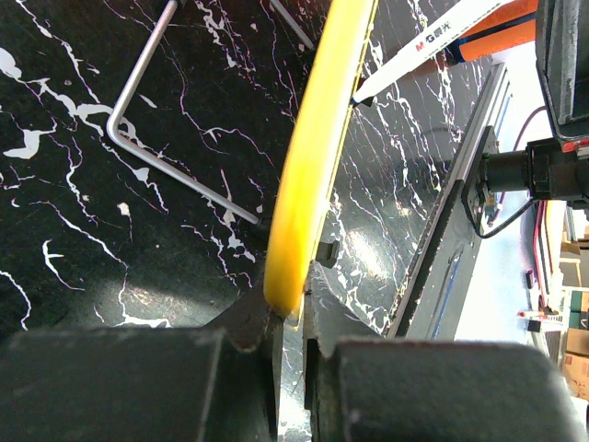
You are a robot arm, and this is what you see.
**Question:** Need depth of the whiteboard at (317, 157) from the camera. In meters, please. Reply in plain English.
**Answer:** The distance from the camera to the whiteboard at (317, 157) is 0.090 m.

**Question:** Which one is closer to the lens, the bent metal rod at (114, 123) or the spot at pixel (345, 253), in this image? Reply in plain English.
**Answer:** Out of the bent metal rod at (114, 123) and the spot at pixel (345, 253), closest to the camera is the bent metal rod at (114, 123).

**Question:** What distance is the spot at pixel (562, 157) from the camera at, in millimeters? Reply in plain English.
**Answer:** The camera is separated from the spot at pixel (562, 157) by 477 mm.

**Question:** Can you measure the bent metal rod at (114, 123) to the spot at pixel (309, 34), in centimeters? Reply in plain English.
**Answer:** The actual distance between the bent metal rod at (114, 123) and the spot at pixel (309, 34) is close to 18.2 cm.

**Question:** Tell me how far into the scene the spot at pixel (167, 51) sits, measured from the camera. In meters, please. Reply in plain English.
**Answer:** Seen from the camera, the spot at pixel (167, 51) lies at a depth of 0.200 m.

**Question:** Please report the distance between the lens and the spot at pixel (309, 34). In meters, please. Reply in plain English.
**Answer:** The estimated depth of the spot at pixel (309, 34) from the camera is 0.289 m.

